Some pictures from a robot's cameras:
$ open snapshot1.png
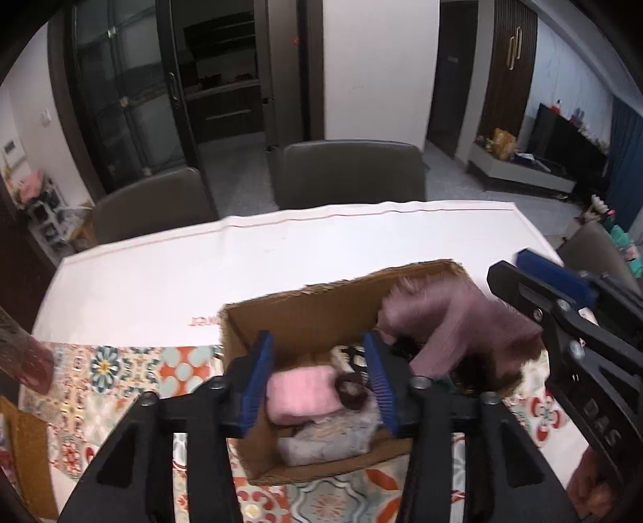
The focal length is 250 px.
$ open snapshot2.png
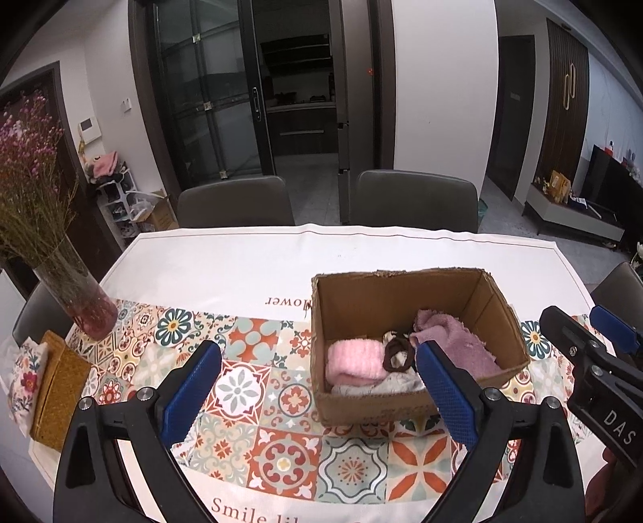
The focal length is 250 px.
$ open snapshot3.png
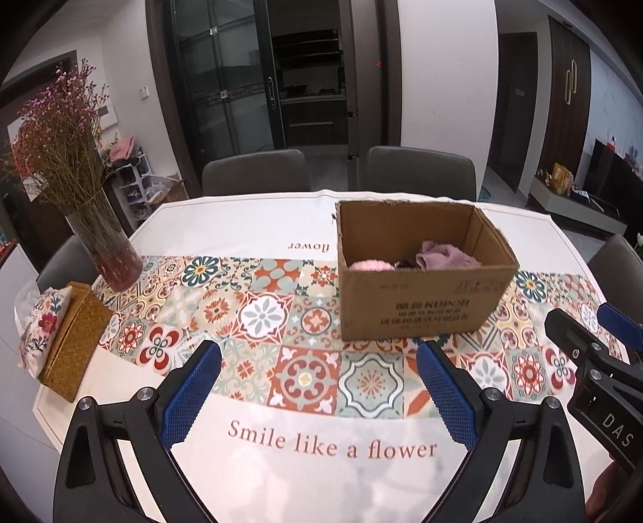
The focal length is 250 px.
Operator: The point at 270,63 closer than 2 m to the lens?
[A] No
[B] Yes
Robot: [B] Yes
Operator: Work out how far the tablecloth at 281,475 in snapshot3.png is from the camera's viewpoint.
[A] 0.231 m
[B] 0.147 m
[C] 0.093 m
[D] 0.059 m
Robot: [A] 0.231 m
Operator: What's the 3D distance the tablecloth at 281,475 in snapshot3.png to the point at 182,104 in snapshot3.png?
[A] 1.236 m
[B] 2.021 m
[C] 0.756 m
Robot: [B] 2.021 m
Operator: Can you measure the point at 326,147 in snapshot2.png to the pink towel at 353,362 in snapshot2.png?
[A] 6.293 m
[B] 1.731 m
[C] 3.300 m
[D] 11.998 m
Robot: [C] 3.300 m
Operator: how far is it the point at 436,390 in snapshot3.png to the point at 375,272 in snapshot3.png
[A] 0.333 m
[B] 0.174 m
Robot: [B] 0.174 m
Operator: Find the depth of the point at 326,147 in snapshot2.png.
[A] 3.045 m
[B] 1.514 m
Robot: [A] 3.045 m
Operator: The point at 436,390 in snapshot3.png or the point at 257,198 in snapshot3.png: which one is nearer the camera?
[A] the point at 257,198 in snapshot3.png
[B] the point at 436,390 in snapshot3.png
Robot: [B] the point at 436,390 in snapshot3.png
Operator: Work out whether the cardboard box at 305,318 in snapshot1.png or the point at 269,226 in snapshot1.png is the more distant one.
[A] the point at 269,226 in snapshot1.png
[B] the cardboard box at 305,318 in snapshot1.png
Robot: [A] the point at 269,226 in snapshot1.png
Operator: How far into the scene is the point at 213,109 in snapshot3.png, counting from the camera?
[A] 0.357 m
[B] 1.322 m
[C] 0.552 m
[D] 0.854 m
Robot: [B] 1.322 m
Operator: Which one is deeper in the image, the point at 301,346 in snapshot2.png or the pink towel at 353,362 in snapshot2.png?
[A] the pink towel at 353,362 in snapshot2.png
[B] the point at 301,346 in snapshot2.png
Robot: [B] the point at 301,346 in snapshot2.png
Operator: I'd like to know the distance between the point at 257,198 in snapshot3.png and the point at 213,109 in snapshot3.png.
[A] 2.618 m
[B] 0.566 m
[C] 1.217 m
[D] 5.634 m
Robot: [C] 1.217 m
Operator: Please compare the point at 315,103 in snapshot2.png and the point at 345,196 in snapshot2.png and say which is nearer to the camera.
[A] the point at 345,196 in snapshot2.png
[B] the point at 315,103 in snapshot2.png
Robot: [A] the point at 345,196 in snapshot2.png
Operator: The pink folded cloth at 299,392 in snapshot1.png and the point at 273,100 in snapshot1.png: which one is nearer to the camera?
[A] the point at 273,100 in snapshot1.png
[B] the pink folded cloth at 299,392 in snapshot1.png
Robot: [B] the pink folded cloth at 299,392 in snapshot1.png
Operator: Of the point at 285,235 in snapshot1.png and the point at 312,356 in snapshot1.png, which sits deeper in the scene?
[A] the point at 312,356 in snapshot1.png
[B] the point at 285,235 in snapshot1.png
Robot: [B] the point at 285,235 in snapshot1.png
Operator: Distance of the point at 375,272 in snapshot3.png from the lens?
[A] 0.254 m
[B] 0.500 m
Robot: [A] 0.254 m
